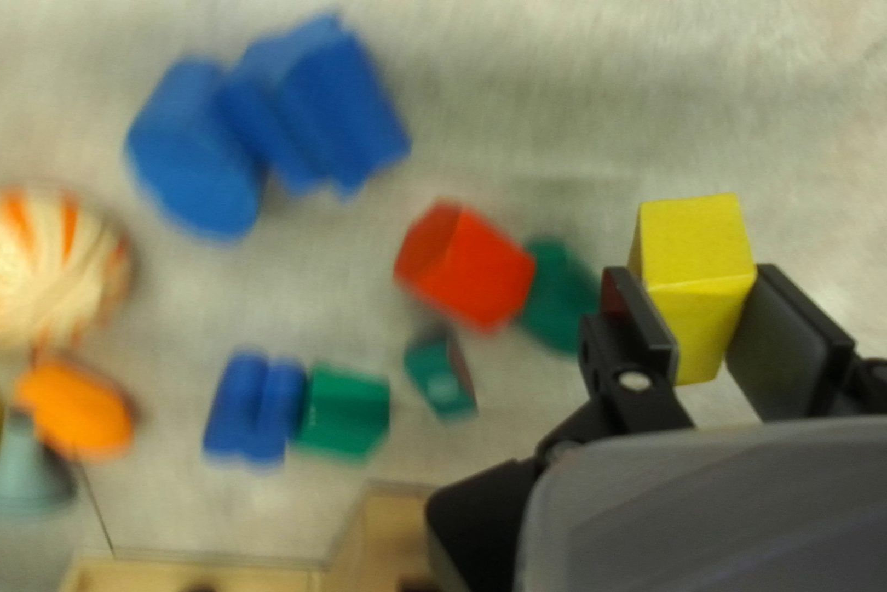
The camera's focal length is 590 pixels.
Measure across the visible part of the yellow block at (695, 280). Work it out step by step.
Actual size ≈ 4.9 cm
Edge pixels: (673, 199), (719, 367)
Apparent size = √((719 − 673)² + (367 − 199)²) = 174 px
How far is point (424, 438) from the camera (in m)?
0.348
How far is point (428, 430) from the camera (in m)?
0.342
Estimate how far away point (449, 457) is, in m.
0.368
